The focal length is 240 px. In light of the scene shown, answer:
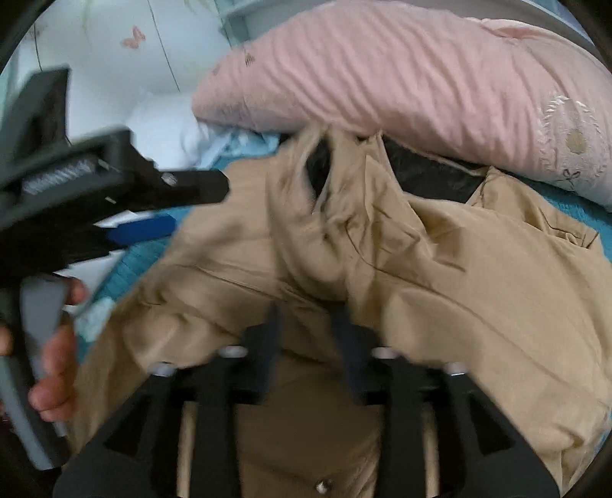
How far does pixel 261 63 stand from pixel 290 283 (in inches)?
12.87

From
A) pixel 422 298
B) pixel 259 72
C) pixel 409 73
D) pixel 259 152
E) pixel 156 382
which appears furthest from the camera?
pixel 259 152

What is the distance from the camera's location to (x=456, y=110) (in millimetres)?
175

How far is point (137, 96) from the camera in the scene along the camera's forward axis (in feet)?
1.528

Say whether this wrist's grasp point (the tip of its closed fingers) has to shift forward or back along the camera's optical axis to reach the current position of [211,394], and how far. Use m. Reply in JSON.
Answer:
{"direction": "back", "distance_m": 0.072}

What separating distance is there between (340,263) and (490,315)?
10.9 cm

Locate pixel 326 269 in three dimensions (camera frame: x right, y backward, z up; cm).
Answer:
(1.3, -15.6, -1.1)

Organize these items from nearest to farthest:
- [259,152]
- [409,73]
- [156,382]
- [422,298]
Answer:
[156,382] < [422,298] < [409,73] < [259,152]

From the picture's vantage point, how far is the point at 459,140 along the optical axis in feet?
0.632

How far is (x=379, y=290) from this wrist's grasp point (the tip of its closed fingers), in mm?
51

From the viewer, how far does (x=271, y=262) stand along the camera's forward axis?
0.177 metres

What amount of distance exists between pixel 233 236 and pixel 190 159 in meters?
0.267

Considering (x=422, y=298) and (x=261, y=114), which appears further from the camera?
(x=261, y=114)

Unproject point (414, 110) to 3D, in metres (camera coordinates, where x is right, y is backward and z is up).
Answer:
(0.115, -0.199, 0.150)

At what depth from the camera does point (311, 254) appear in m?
0.161

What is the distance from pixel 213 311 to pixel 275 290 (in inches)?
1.92

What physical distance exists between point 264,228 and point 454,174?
21.6 cm

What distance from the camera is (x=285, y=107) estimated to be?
0.902ft

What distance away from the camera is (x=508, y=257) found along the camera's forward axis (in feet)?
0.443

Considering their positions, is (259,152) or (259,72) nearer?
(259,72)

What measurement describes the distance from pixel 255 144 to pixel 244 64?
14.5 centimetres

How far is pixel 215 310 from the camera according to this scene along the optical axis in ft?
0.520

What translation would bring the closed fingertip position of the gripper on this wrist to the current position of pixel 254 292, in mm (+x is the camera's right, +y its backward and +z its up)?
(-38, -37, 8)

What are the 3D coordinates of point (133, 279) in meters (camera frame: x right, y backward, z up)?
(-0.231, -0.254, -0.036)

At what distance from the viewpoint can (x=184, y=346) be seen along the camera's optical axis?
14.6 cm

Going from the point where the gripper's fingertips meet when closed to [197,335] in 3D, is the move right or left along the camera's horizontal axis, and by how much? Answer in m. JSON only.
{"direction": "left", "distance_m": 0.080}
